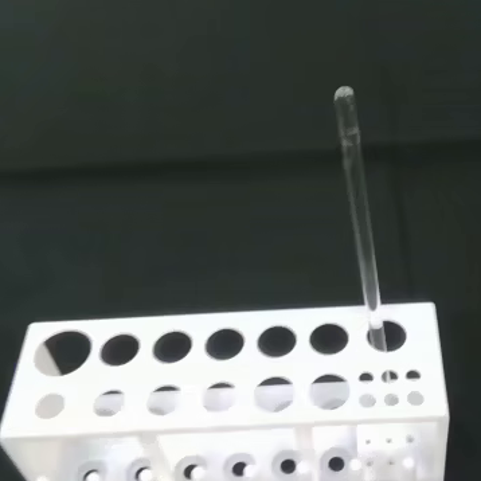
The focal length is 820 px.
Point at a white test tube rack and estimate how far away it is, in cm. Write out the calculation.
Pixel: (164, 466)
Edge pixels: (3, 419), (448, 419)
Apparent size = 448 - 3 = 445 px
True size ≈ 22.7 cm
Depth = focal length × true size / apparent size = 820 × 22.7 / 445 = 41.8 cm
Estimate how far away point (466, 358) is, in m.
0.537
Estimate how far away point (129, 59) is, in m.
0.779
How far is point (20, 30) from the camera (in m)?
0.820
